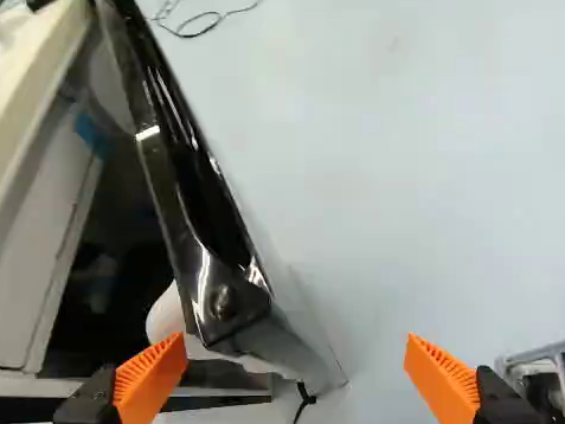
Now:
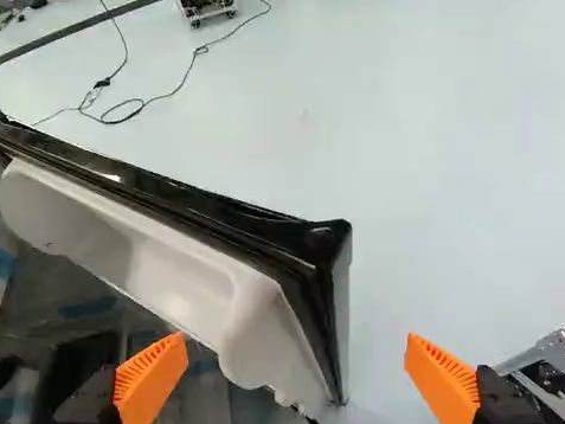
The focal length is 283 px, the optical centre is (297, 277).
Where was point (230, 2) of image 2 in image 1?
out of view
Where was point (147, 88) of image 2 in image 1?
[224, 1]
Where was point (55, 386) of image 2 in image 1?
[129, 276]
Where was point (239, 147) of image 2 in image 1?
[316, 74]
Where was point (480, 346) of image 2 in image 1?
[543, 325]
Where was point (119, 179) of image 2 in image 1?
moved
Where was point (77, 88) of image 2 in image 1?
out of view
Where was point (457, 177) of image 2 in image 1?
[564, 136]
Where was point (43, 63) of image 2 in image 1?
out of view
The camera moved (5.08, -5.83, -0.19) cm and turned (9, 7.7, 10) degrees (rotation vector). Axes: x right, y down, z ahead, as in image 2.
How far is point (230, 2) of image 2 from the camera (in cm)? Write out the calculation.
Match in image 1: out of view, so can't triangulate
Depth by eye ≈ 243.0 cm
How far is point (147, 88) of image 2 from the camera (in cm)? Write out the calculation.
Match in image 1: (224, 1)
Lens distortion: too large to triangulate
Depth by eye ≈ 204.8 cm
